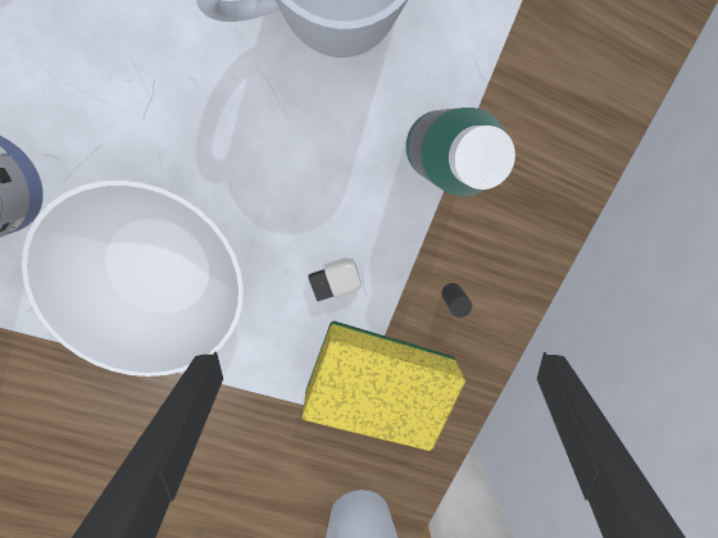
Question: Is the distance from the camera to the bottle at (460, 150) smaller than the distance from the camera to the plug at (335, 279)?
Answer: Yes

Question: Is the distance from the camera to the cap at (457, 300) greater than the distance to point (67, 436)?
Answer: No

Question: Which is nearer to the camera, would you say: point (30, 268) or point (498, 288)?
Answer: Point (30, 268), I think.

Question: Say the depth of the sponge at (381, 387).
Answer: Around 33.9 cm.

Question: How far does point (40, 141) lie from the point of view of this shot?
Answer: 31.5 cm, roughly.

